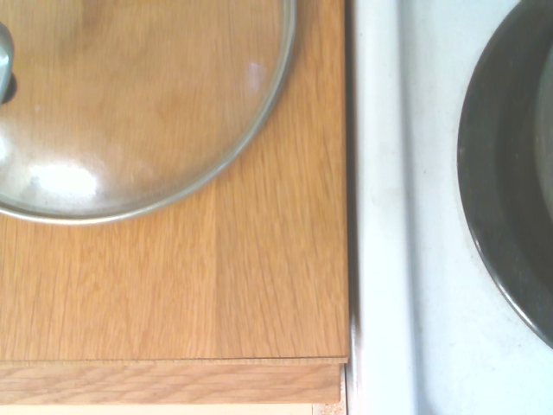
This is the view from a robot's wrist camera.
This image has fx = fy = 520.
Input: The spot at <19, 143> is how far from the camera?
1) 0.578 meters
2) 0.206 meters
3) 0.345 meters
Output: 2
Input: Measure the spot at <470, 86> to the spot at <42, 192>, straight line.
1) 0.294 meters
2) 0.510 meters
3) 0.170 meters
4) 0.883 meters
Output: 3
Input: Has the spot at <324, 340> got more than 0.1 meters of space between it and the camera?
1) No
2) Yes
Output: 2
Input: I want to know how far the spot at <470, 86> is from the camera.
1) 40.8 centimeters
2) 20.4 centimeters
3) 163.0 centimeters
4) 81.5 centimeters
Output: 2
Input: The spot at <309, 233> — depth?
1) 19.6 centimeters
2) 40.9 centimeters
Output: 1
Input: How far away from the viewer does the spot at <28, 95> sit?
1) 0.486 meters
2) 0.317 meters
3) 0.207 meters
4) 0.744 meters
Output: 3
